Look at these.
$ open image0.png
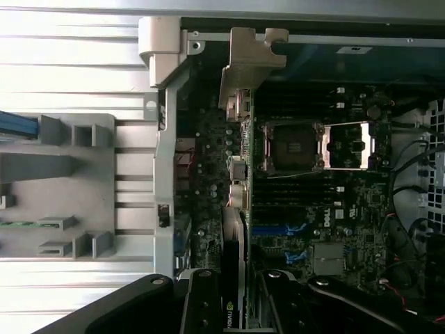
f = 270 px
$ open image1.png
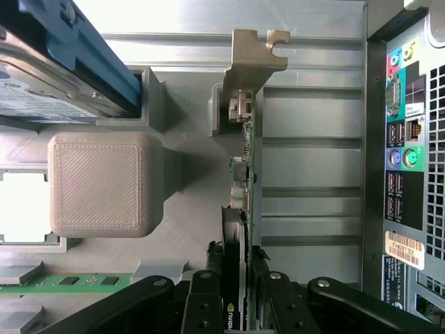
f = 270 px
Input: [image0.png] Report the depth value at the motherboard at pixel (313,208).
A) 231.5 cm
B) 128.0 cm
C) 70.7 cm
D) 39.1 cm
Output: D) 39.1 cm
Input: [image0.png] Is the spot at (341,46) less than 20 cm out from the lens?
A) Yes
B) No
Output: B) No
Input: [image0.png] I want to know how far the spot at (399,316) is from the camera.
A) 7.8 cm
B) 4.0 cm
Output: A) 7.8 cm
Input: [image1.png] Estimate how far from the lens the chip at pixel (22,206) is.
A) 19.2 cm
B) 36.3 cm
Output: A) 19.2 cm
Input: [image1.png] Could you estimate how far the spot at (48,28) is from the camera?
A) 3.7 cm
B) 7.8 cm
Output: B) 7.8 cm
